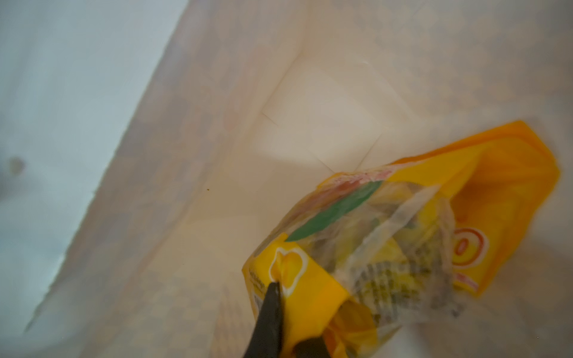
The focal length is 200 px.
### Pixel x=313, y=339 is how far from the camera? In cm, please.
Close to 6.2 cm.

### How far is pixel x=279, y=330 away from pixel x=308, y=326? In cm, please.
About 1.1 cm, straight-line.

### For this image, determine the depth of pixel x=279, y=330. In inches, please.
2.7 in.

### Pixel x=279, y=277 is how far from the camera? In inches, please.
It's about 3.3 in away.

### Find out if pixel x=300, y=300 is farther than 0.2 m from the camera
nope

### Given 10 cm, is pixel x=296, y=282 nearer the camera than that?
yep

